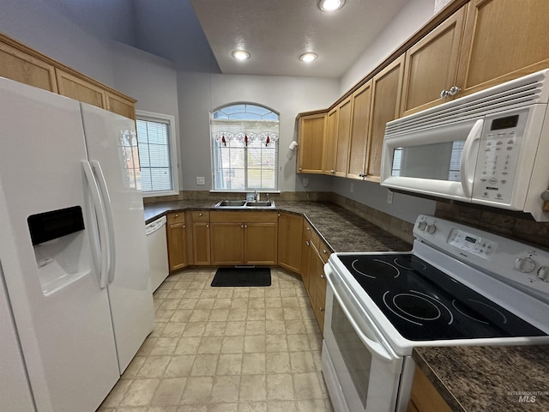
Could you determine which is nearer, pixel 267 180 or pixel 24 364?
pixel 24 364

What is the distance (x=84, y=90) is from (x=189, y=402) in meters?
2.54

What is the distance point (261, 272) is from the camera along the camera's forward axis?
3.15 meters

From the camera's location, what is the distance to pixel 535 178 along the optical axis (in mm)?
656

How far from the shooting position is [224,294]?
103 inches

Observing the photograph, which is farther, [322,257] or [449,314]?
[322,257]

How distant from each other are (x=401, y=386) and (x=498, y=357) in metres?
0.30

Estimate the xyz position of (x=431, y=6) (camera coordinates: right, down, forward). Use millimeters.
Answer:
(1084, -1373, 1552)

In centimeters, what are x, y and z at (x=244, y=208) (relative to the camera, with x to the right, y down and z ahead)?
(-41, 3, 301)

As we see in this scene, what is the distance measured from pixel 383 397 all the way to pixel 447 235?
0.87 m

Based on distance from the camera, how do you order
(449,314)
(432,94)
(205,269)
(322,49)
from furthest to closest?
(205,269)
(322,49)
(432,94)
(449,314)

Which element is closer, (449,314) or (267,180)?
(449,314)

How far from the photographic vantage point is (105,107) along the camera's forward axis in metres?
2.21

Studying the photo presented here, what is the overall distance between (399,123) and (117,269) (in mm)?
1961

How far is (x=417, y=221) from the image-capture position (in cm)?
145

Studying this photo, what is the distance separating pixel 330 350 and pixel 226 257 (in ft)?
6.51

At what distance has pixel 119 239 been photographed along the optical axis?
1.50 meters

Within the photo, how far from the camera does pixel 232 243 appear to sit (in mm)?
3094

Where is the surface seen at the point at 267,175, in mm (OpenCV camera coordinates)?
(-119, -497, 3682)

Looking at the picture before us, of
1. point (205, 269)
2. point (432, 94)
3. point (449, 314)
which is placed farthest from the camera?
point (205, 269)

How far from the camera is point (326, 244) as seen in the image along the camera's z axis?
1.73m

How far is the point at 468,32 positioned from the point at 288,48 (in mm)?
1980

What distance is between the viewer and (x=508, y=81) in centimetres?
73
